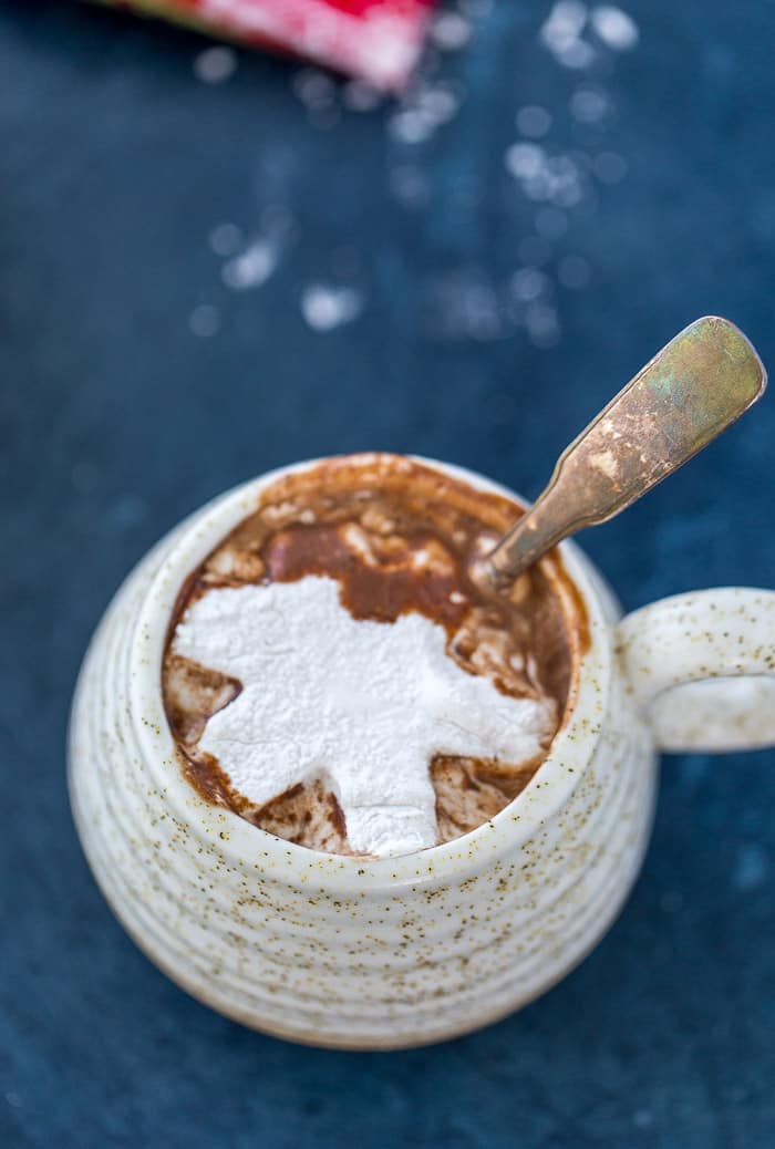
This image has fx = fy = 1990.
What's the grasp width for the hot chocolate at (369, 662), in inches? Somewhere near 2.9 inches.
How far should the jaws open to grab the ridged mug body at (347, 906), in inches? My estimate is 4.0 inches.
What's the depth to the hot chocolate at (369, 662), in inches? I'd say 13.6 inches.
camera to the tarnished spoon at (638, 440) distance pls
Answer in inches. 13.0 inches, roughly.
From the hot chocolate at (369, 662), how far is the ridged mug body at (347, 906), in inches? Roughly 1.7 inches in a straight line.
